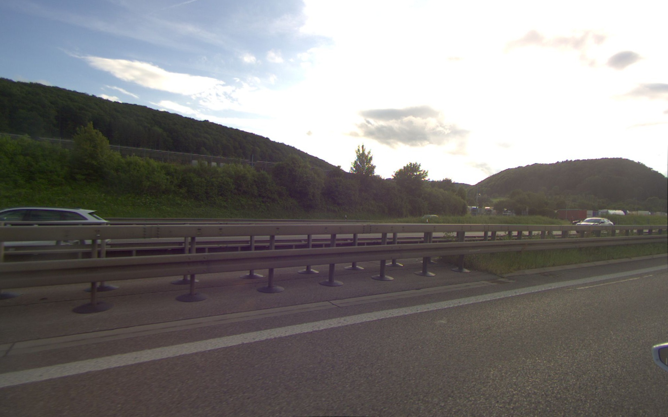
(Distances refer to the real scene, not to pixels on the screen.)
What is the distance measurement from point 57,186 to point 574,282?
38140 mm

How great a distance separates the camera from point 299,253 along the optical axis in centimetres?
629

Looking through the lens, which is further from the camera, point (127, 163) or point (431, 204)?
point (431, 204)

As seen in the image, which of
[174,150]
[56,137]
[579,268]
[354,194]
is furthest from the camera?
[354,194]

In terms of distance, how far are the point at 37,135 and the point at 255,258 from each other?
4156 cm

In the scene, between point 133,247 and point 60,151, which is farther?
point 60,151

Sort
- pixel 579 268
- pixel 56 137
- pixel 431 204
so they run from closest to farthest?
pixel 579 268, pixel 56 137, pixel 431 204

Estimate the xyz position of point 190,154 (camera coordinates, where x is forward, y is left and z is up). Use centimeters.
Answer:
(4382, 1863, 701)

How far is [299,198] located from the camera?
4542 cm

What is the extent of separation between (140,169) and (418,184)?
139 ft

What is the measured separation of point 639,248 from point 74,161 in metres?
44.2

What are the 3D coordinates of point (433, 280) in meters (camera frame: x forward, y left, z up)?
(7.53, -2.13, -1.47)

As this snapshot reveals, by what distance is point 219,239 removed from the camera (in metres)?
7.45

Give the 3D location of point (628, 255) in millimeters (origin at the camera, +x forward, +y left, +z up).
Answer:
(12902, -11013, -1614)

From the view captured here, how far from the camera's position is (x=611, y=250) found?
12.6m

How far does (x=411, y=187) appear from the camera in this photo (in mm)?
60110

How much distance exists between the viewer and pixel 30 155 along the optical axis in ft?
100

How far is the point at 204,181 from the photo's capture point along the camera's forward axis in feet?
124

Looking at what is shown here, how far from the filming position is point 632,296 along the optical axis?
649 cm

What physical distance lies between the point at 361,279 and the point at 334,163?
162 feet

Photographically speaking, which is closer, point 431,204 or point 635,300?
point 635,300

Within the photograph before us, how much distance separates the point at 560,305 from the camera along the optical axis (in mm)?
5712

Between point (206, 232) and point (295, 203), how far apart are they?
38875 millimetres
